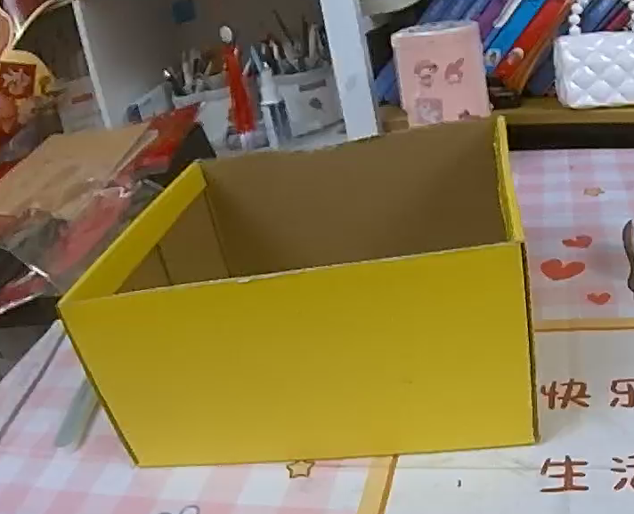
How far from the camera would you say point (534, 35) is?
It's roughly 0.742 m from the lens.

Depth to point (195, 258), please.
Looks like 0.495 m.

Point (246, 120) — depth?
Around 0.841 m.

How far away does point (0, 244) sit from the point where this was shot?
About 0.701 m.

